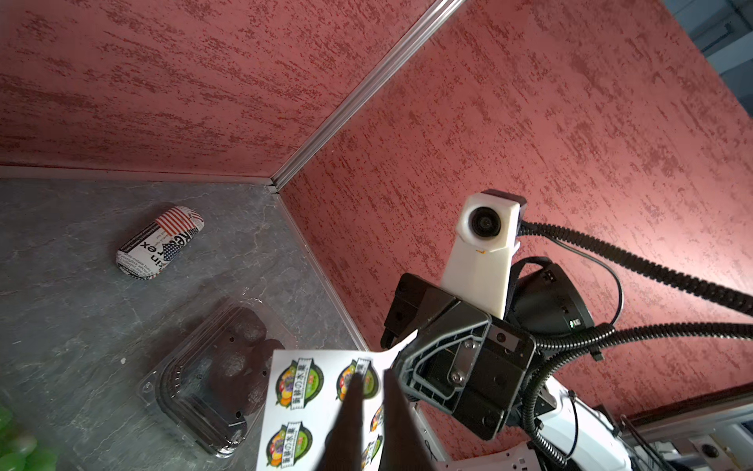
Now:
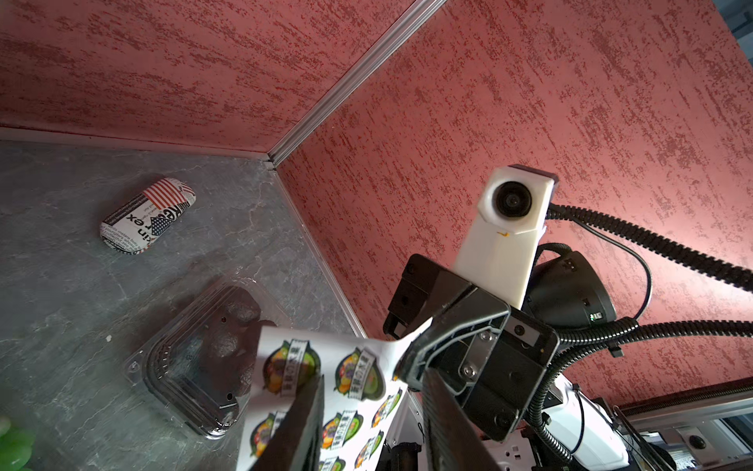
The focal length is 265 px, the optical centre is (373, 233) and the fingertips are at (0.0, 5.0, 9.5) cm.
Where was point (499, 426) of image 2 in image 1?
[486, 426]
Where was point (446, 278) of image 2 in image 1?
[433, 293]
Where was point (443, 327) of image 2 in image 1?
[428, 338]
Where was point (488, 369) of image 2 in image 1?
[475, 374]
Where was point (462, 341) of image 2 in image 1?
[448, 350]
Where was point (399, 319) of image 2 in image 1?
[394, 334]
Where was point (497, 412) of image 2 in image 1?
[484, 414]
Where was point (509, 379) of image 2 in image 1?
[494, 383]
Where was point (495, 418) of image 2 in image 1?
[483, 419]
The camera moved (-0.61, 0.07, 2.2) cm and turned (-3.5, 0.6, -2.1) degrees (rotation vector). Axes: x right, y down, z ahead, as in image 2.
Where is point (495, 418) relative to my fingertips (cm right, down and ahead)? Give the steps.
Same point in image 1: (483, 419)
Lens distortion: small
Corrected for the turn = (483, 419) rotated by (3.5, -0.6, 2.1) degrees = (469, 399)
Parallax in x = 469 − 495 = -26 px
Pixels from centre = 469 − 373 = 96 px
Depth = (focal length × move right − pixels from centre × move ahead) / parallax = (265 × (-0.61) − 96 × 2.2) / (-26) = (-161.65 − 211.2) / (-26) = -372.85 / (-26) = 14.3 cm
Right of the camera ≈ 6.6 cm
Down from the camera ≈ 9.4 cm
From the fingertips = (right, down, depth) − fingertips = (6.6, 9.4, 14.3) − (0.0, 5.0, 9.5) = (6.6, 4.4, 4.8) cm
Between the fingers? no
